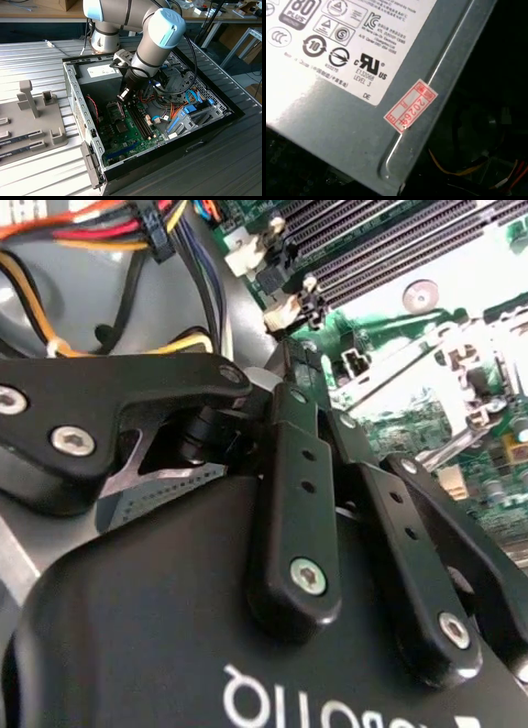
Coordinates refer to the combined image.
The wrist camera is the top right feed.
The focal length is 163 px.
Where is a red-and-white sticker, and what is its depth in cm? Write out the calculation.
Pixel: (410, 106)
Endpoints: (392, 125), (429, 87)
Size in pixels = sqrt((429 - 392)**2 + (125 - 87)**2) = 53 px
Physical size ~ 1.5 cm
Depth = focal length * physical size / size in pixels = 163 * 1.5 / 53 = 4.6 cm
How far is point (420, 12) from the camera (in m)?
0.05
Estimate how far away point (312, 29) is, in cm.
4.8
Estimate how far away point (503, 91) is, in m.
0.16
